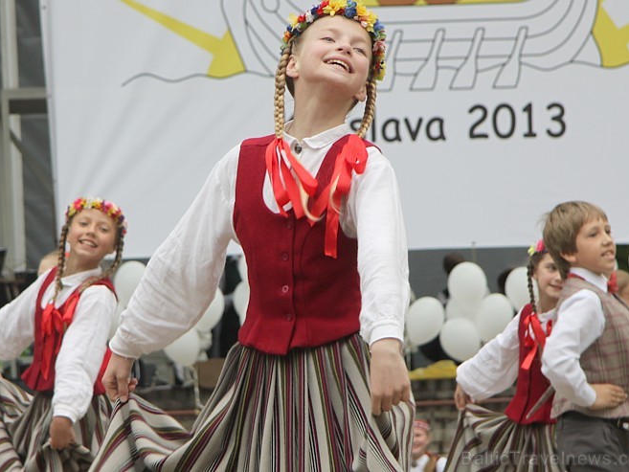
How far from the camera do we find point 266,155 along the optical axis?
5748mm

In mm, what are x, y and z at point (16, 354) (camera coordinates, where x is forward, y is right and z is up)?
(10293, -1302, -519)

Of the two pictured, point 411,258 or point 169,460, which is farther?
point 411,258

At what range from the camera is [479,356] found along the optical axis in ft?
31.6

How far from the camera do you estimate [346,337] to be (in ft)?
18.3

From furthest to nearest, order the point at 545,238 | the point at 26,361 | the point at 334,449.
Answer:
1. the point at 26,361
2. the point at 545,238
3. the point at 334,449

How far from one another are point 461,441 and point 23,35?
264 inches

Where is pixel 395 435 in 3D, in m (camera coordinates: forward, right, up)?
(5.32, 0.18, -0.45)

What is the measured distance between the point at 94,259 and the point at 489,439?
6.18ft

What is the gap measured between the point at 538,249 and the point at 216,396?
441 cm

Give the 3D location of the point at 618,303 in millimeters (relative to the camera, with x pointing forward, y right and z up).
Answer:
(8408, 1088, -240)

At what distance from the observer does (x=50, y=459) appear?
905 centimetres

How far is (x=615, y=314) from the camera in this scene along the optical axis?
27.1 feet

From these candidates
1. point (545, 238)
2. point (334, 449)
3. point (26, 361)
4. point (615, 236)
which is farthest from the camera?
point (26, 361)

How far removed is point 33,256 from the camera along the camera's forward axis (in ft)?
51.7

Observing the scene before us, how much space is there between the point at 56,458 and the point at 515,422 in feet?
5.89

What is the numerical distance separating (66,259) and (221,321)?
335 cm

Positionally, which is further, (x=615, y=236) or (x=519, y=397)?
(x=615, y=236)

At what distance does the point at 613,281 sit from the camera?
9331mm

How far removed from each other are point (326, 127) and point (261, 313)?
0.51 metres

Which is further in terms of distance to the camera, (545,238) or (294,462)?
(545,238)

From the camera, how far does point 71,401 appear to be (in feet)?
28.9

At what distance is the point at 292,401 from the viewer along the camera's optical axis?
5522 mm
